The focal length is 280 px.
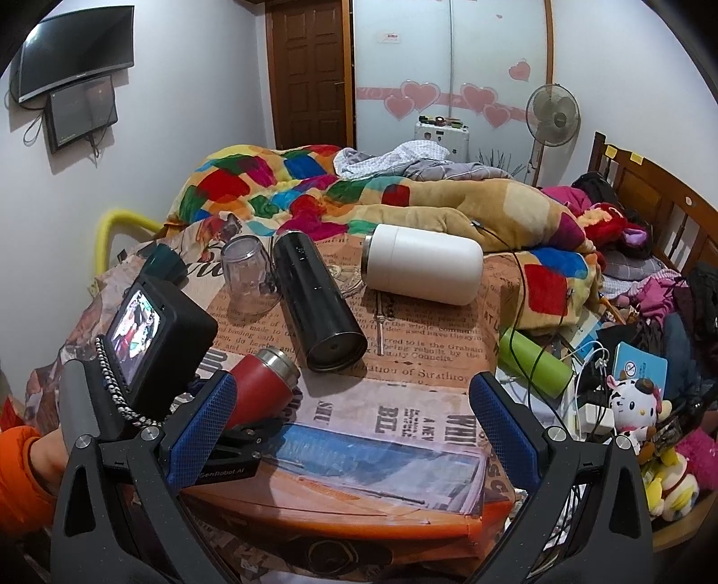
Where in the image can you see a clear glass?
(247, 274)

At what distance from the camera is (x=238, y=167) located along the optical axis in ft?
2.68

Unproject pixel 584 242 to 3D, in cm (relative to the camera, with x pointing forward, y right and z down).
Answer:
(53.7, 63.0, -14.6)

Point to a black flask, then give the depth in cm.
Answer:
[314, 301], 27.6 cm

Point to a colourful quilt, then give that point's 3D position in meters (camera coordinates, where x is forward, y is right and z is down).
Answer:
[314, 193], at (0.790, -0.106, -0.309)

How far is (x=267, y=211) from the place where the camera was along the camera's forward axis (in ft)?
2.61

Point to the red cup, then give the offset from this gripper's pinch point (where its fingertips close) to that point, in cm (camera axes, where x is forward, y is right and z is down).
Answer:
(265, 387), offset (8.8, -7.2, 3.9)

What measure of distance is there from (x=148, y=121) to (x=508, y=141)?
2.47m

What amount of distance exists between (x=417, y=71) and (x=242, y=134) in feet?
5.29

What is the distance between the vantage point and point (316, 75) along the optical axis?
203.7cm

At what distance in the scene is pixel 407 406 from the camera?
25.1 centimetres

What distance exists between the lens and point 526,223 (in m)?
0.54

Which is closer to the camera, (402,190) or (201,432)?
(201,432)

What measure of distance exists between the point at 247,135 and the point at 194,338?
275.1cm

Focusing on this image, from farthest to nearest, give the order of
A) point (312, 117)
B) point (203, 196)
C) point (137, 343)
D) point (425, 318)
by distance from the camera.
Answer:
point (312, 117) → point (203, 196) → point (425, 318) → point (137, 343)

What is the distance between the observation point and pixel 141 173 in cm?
113.6

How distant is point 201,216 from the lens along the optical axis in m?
0.68

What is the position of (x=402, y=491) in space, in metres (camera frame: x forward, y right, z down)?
(0.192, 0.045, 0.166)

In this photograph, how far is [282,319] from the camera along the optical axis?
34.1 cm

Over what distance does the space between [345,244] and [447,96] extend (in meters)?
1.82

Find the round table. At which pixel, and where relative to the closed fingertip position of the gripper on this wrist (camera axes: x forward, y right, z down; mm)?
(404, 449), offset (91, 48, 101)

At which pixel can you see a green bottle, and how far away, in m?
[531, 357], 0.408 m

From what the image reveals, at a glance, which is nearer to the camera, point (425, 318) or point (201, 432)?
point (201, 432)
